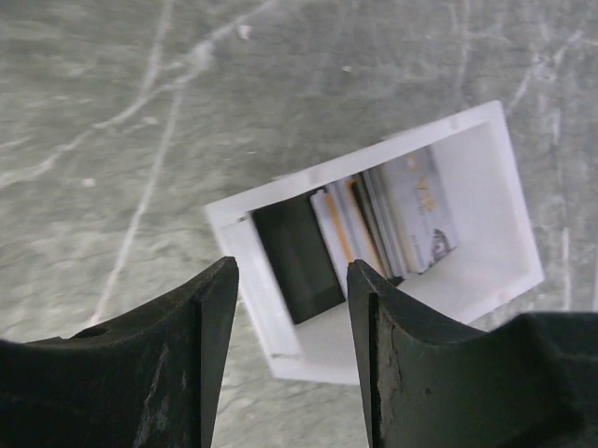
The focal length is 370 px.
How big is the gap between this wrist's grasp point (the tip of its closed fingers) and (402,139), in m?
0.096

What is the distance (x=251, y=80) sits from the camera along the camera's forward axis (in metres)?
0.250

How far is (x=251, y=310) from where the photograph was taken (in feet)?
0.716

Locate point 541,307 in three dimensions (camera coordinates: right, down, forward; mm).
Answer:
(221, 81, 342)

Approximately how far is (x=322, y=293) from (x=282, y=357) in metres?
0.053

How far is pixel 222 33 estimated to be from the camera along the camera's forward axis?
242mm

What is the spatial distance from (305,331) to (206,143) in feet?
0.464

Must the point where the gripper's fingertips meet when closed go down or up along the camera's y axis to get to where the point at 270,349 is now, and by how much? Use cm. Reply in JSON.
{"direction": "down", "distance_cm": 6.1}

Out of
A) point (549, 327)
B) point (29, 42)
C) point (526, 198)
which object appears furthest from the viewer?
point (526, 198)

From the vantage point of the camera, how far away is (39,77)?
21.4 centimetres

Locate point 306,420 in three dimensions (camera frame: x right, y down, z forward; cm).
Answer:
(0.1, 15.3, 28.1)

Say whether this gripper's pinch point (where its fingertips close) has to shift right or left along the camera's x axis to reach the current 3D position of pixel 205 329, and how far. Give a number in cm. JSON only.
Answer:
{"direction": "left", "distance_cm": 2.4}

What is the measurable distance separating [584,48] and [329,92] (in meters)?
0.256

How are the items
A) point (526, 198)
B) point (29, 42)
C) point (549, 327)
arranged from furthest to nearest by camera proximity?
point (526, 198) → point (29, 42) → point (549, 327)

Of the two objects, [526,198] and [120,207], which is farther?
[526,198]

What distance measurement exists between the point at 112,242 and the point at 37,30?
131 millimetres

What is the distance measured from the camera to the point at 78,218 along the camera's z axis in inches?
8.88

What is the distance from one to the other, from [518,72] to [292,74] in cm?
20.2

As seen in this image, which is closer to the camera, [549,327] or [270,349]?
[549,327]

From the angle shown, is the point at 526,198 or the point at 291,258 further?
the point at 526,198

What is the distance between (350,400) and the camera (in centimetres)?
29.0

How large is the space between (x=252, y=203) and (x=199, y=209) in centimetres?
6.6

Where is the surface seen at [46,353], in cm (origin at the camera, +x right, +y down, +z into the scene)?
(-3.1, 1.6, 4.3)

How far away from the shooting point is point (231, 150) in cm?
24.9

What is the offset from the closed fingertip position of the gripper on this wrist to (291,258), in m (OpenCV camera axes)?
(-0.006, 0.008, 0.100)

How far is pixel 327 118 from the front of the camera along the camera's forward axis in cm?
26.7

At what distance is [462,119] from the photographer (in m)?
0.209
